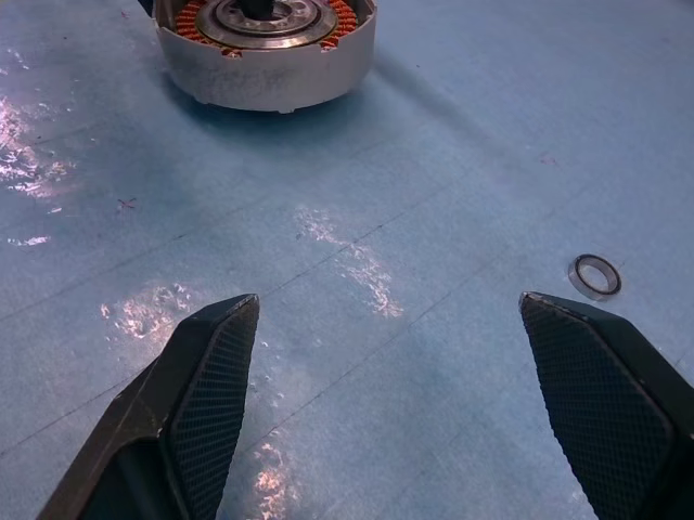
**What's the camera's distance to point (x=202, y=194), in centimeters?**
around 16.8 centimeters

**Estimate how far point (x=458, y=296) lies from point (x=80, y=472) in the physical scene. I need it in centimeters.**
around 13.2 centimeters

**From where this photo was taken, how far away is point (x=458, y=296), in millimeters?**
around 161 millimeters

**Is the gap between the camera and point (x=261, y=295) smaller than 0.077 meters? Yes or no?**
no

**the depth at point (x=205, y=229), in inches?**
around 6.3 inches

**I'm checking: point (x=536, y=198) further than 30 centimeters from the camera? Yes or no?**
no

